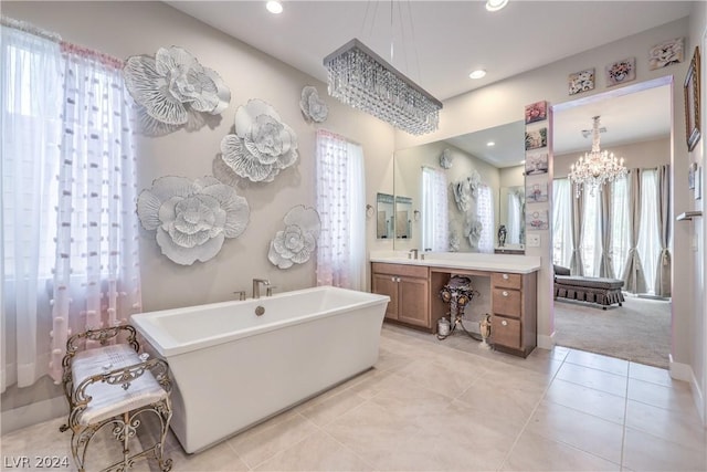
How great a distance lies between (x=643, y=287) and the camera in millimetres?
5578

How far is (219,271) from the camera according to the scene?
2691mm

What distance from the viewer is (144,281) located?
7.51ft

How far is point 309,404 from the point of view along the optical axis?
2121 mm

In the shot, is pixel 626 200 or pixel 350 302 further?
pixel 626 200

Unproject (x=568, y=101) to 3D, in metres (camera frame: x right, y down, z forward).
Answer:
(2.17, -1.36, 3.02)

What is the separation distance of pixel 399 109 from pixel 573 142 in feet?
16.5

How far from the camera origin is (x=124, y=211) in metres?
2.15

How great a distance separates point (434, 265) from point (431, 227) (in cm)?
88

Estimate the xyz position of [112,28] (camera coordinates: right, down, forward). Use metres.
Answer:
(-1.74, -1.50, 2.16)

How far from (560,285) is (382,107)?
15.9 ft

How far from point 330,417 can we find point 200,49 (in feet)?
10.2

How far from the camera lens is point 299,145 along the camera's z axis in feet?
10.8

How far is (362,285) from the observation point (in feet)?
12.9

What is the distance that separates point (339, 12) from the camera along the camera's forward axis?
97.2 inches

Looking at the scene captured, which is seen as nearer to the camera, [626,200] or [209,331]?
[209,331]

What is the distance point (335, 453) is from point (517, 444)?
1027mm

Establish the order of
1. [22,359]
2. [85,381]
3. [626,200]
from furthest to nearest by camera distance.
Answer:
1. [626,200]
2. [22,359]
3. [85,381]

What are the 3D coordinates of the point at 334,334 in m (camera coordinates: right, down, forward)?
(-0.15, 0.75, 2.27)

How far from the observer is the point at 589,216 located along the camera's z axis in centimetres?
623

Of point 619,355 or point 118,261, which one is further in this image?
point 619,355

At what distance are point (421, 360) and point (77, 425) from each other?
2.42m

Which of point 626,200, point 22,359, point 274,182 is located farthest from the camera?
point 626,200
